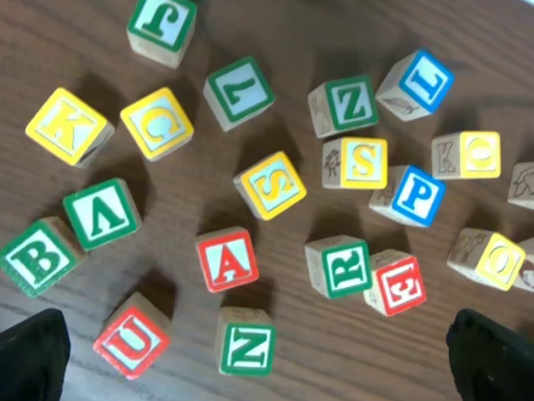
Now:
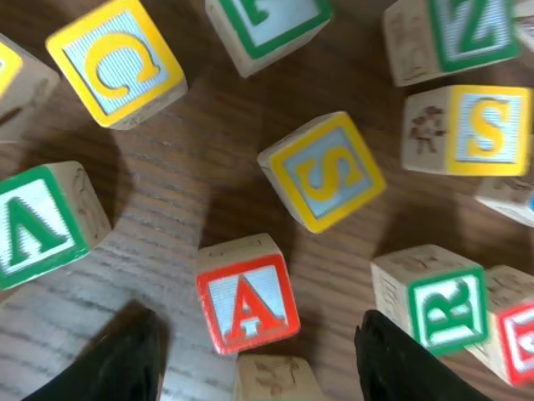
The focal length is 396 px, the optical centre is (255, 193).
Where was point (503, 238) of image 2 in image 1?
[387, 232]
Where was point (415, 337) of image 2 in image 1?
[327, 285]
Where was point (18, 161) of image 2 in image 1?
[86, 179]
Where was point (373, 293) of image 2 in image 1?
[306, 266]
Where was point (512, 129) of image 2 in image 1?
[377, 162]
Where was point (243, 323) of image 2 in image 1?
[225, 273]
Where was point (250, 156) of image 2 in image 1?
[229, 178]
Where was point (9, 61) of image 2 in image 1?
[99, 122]
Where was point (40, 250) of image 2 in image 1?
[109, 227]
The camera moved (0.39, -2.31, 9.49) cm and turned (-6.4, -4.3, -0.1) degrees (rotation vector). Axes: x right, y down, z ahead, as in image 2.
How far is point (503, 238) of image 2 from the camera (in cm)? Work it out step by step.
Match in image 1: (387, 232)
Lens distortion: small
Corrected for the turn = (387, 232) rotated by (6.4, 4.3, 0.1) degrees = (420, 188)
Shift in x = 420 - 503 = -83 px
Pixels from centre = 420 - 255 = 165 px
Depth = (focal length * move right - pixels from centre * move ahead) / shift = (396 * 0.39 - 165 * 9.49) / (-83) = (154.44 - 1565.85) / (-83) = -1411.41 / (-83) = 17.0 cm
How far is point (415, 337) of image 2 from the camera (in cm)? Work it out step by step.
Match in image 1: (327, 285)
Lens distortion: small
Corrected for the turn = (327, 285) rotated by (6.4, 4.3, 0.1) degrees = (356, 241)
Shift in y = 241 - 337 = -96 px
Pixels from centre = 241 - 193 = 48 px
Depth = (focal length * move down - pixels from centre * move ahead) / shift = (396 * (-2.31) - 48 * 9.49) / (-96) = (-914.76 - 455.52) / (-96) = -1370.28 / (-96) = 14.3 cm
